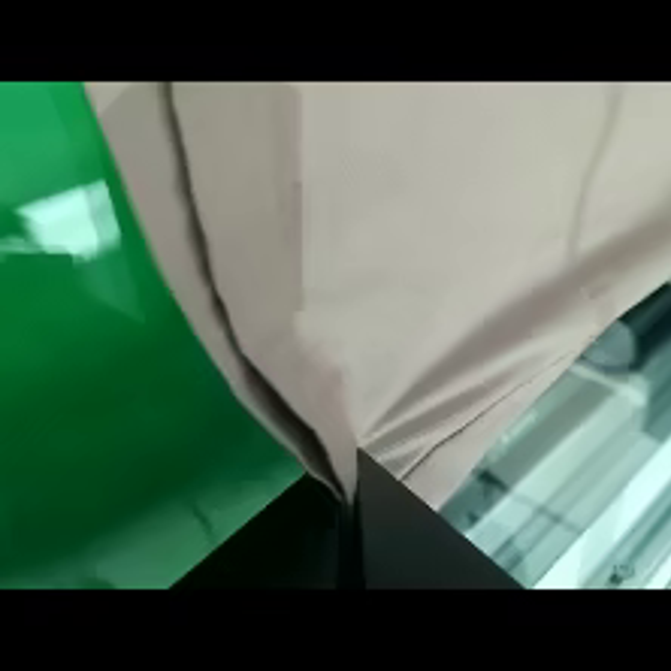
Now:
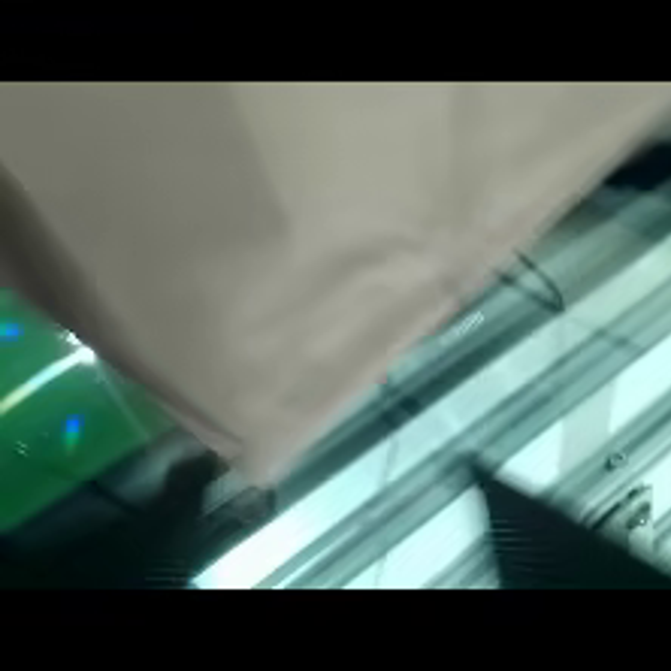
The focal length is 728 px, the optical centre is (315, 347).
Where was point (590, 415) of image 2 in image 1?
[611, 522]
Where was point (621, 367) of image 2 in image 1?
[637, 473]
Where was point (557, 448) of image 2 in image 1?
[585, 557]
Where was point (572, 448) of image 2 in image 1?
[594, 558]
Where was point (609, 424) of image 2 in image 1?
[620, 533]
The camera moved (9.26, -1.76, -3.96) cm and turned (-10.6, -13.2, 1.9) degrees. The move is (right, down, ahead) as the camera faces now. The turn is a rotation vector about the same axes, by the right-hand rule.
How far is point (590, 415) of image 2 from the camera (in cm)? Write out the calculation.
Match in image 1: (611, 522)
Lens distortion: small
Without the rotation = (611, 522) rotated by (10.6, 13.2, -1.9) degrees = (823, 383)
Parallax in x = 823 - 590 = 233 px
Pixels from centre = 823 - 315 = 508 px
Depth = (focal length * move right - pixels from centre * move ahead) / parallax = (728 * 9.26 - 508 * (-3.96)) / 233 = (6741.28 - (-2011.68)) / 233 = 8752.96 / 233 = 37.6 cm
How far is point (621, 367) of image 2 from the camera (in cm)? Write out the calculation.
Match in image 1: (637, 473)
Lens distortion: small
Without the rotation = (637, 473) rotated by (10.6, 13.2, -1.9) degrees = (860, 330)
Parallax in x = 860 - 621 = 239 px
Pixels from centre = 860 - 315 = 545 px
Depth = (focal length * move right - pixels from centre * move ahead) / parallax = (728 * 9.26 - 545 * (-3.96)) / 239 = (6741.28 - (-2158.2)) / 239 = 8899.48 / 239 = 37.2 cm
